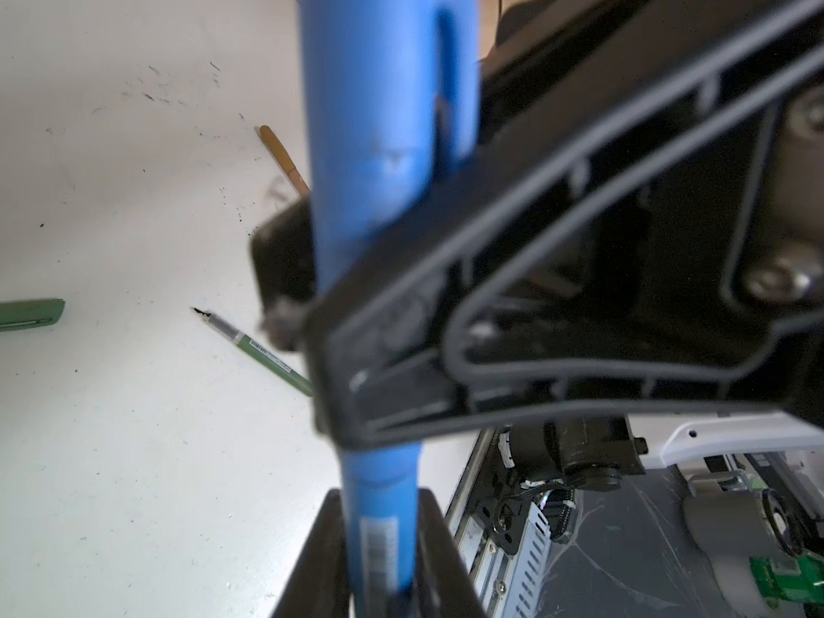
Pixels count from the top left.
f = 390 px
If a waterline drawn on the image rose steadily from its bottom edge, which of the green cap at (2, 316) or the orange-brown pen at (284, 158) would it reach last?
the orange-brown pen

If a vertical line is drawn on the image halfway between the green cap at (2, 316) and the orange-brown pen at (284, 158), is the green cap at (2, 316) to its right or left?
left

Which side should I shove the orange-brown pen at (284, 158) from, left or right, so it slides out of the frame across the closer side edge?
right

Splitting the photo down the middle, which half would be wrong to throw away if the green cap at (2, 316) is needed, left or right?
left

